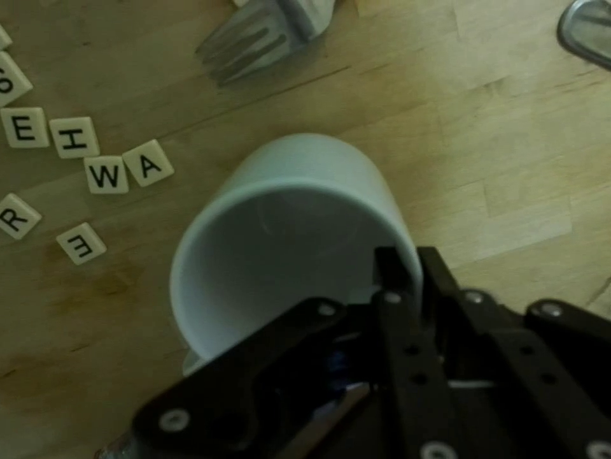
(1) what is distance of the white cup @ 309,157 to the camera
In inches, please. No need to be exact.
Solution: About 7 inches
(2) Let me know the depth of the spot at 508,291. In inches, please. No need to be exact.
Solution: About 11 inches
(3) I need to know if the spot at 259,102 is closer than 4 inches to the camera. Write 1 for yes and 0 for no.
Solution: 0
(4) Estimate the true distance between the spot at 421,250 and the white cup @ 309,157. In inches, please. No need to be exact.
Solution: About 2 inches
